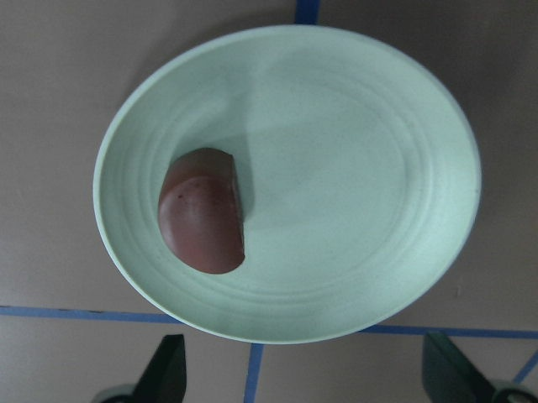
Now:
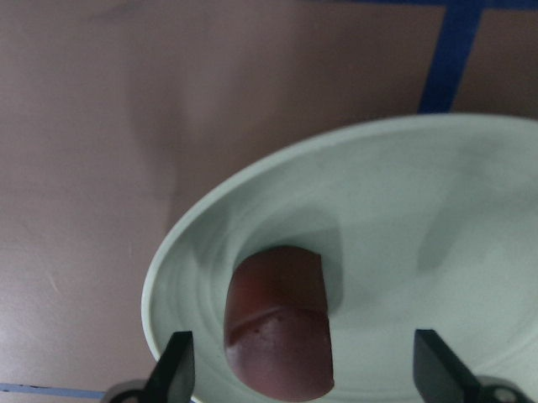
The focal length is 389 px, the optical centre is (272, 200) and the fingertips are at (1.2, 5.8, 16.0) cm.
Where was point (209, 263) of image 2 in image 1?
[148, 165]
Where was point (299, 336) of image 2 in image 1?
[212, 201]
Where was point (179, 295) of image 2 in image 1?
[124, 192]
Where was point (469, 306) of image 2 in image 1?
[351, 207]
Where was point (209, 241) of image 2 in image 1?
[146, 144]
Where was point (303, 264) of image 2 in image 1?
[217, 156]
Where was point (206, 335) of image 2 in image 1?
[148, 235]
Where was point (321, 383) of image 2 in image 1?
[233, 250]
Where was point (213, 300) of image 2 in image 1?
[153, 203]
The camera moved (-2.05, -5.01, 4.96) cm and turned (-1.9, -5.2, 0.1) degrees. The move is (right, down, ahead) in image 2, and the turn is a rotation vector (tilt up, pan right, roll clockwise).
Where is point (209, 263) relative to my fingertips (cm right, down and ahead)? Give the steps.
Same point in image 1: (148, 165)
Lens distortion: small
With the camera's turn undone = (148, 165) rotated by (1.9, 5.2, -0.1) degrees = (185, 153)
Shift in y = 153 − 263 = -110 px
Pixels from centre = 153 − 200 = -47 px
Depth = (focal length × move down − pixels from centre × move ahead) / shift = (389 × (-5.01) − (-47) × 4.96) / (-110) = (-1948.89 − (-233.12)) / (-110) = -1715.77 / (-110) = 15.6 cm
Right of the camera = (x − centre x) × depth / focal length = (209 − 272) × 15.6 / 389 = -2.5 cm
Down from the camera = (y − centre y) × depth / focal length = (263 − 200) × 15.6 / 389 = 2.5 cm
Offset = (right, down, depth) − fingertips = (-2.5, 2.5, 15.6) − (1.2, 5.8, 16.0) = (-3.7, -3.3, -0.4) cm
Is that point where the fingertips would close? no
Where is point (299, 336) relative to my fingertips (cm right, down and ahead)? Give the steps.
Same point in image 1: (212, 201)
Lens distortion: small
With the camera's turn undone = (212, 201) rotated by (1.9, 5.2, -0.1) degrees = (248, 188)
Shift in y = 188 − 336 = -148 px
Pixels from centre = 188 − 200 = -12 px
Depth = (focal length × move down − pixels from centre × move ahead) / shift = (389 × (-5.01) − (-12) × 4.96) / (-148) = (-1948.89 − (-59.52)) / (-148) = -1889.37 / (-148) = 12.8 cm
Right of the camera = (x − centre x) × depth / focal length = (299 − 272) × 12.8 / 389 = 0.9 cm
Down from the camera = (y − centre y) × depth / focal length = (336 − 200) × 12.8 / 389 = 4.5 cm
Offset = (right, down, depth) − fingertips = (0.9, 4.5, 12.8) − (1.2, 5.8, 16.0) = (-0.3, -1.3, -3.2) cm
Is that point where the fingertips would close? maybe
